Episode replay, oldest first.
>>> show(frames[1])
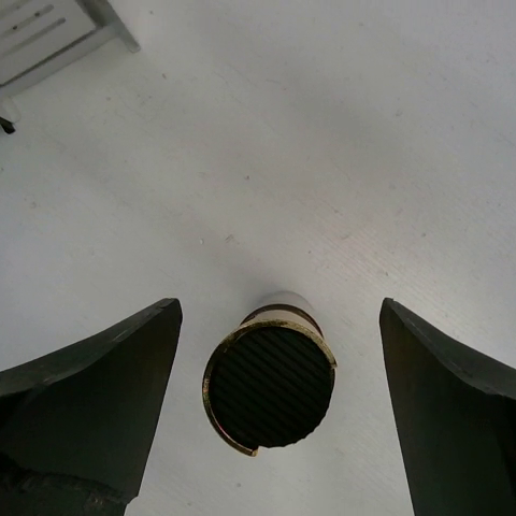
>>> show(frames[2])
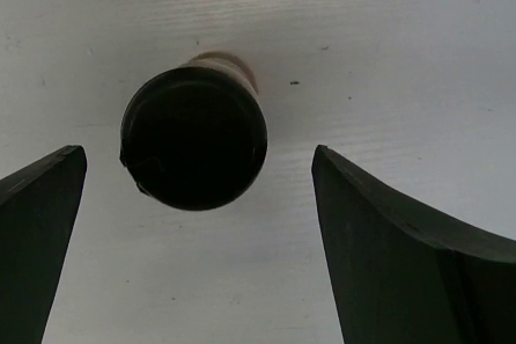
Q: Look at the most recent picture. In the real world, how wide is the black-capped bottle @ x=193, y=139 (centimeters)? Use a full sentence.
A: The estimated width of the black-capped bottle @ x=193, y=139 is 4.0 cm.
